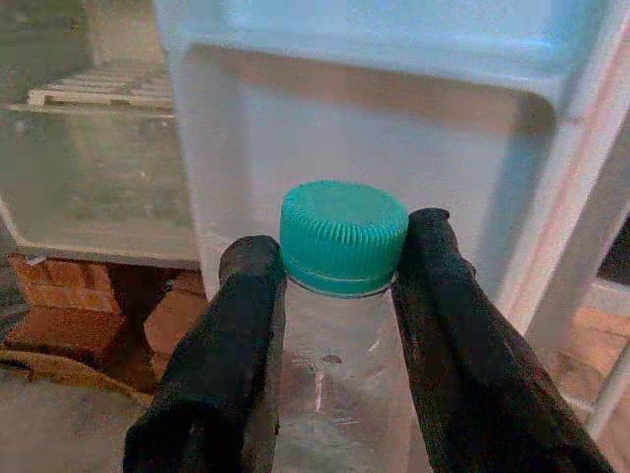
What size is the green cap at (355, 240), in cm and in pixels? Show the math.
Real size ~ 2.8 cm
Opposite edges: (279, 232), (401, 246)
Size in the image = sqrt((401 - 279)**2 + (246 - 232)**2) = 123 px
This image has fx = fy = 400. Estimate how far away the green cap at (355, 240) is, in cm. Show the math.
Distance = focal length * real size / size in the image = 400 * 2.8 / 123 = 9.1 cm
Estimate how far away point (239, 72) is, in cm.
39.2
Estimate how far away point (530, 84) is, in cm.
22.3
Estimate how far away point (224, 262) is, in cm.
9.0
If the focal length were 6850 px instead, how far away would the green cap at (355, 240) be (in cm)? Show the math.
Distance = focal length * real size / size in the image = 6850 * 2.8 / 123 = 155.9 cm
